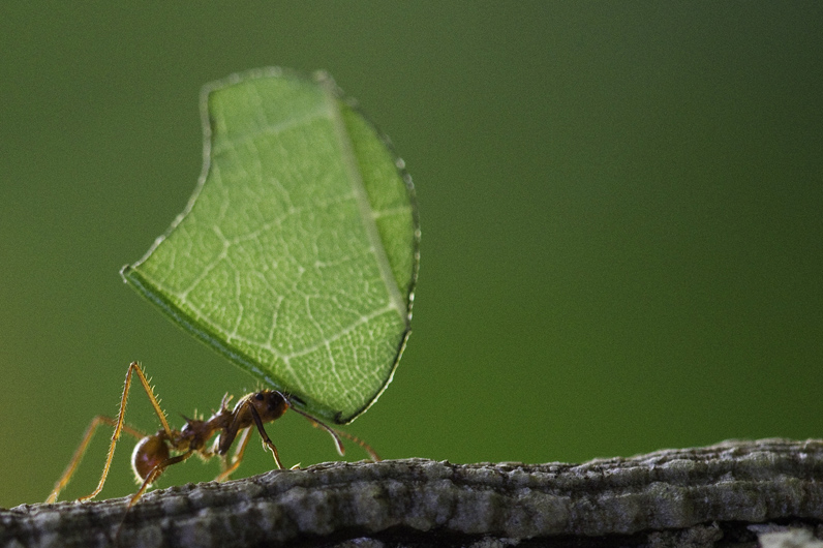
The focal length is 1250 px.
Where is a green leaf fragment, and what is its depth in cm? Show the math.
Position in the image: (293, 243)
Endpoints: (262, 72), (330, 420)
Apparent span = sqrt((330 - 262)^2 + (420 - 72)^2) = 355 px
Real span ≈ 1.5 cm
Depth = focal length * real span / apparent span = 1250 * 1.5 / 355 = 5.3 cm
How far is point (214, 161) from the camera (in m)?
0.052
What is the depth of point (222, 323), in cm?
5.5
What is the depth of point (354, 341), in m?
0.055
